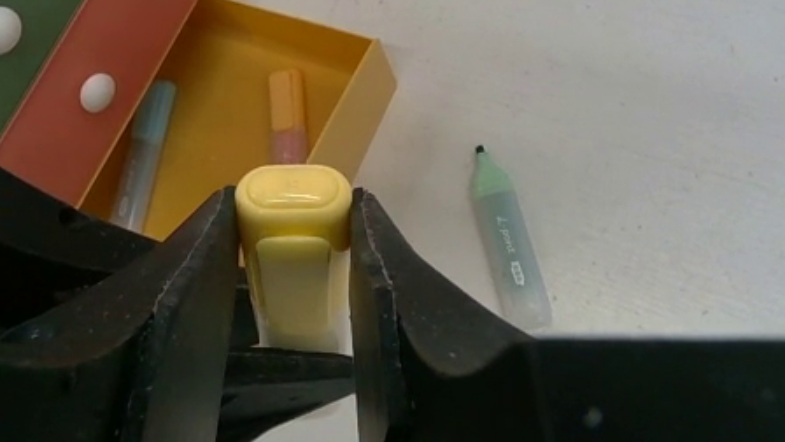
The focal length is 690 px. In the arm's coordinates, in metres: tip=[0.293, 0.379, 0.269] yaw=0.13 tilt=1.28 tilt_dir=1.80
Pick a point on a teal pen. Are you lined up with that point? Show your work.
Teal pen: pixel (516, 269)
Spot straight below the gripper: (294, 211)
Error right in the picture ≈ 0.028 m
Error up in the picture ≈ 0.028 m (measured parallel to the ground, though from here the point appears below the landing spot)
Picture right, in the arm's axes = (cos(yaw), sin(yaw)) = (cos(0.13), sin(0.13)) = (0.992, 0.130)
Picture up, in the arm's axes = (-sin(yaw), cos(yaw)) = (-0.130, 0.992)
Move = error right * picture right + error up * picture up = 0.028 * (0.992, 0.130) + 0.028 * (-0.130, 0.992) = (0.024, 0.031) m
Goal = tip + move = (0.293, 0.379) + (0.024, 0.031) = (0.317, 0.410) m
Distance to move = sqrt(0.024^2 + 0.031^2) = 0.039 m
Lined up (within 0.02 m)? 0.039 >= 0.02, so no
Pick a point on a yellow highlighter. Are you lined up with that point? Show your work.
Yellow highlighter: pixel (293, 207)
Spot straight below the gripper: (294, 211)
Error right in the picture ≈ 0.007 m
Error up in the picture ≈ -0.004 m
Picture right, in the arm's axes = (cos(yaw), sin(yaw)) = (cos(0.13), sin(0.13)) = (0.992, 0.130)
Picture up, in the arm's axes = (-sin(yaw), cos(yaw)) = (-0.130, 0.992)
Move = error right * picture right + error up * picture up = 0.007 * (0.992, 0.130) + (-0.004) * (-0.130, 0.992) = (0.007, -0.003) m
Goal = tip + move = (0.293, 0.379) + (0.007, -0.003) = (0.300, 0.376) m
Distance to move = sqrt(0.007^2 + (-0.003)^2) = 0.008 m
Lined up (within 0.02 m)? 0.008 < 0.02, so yes
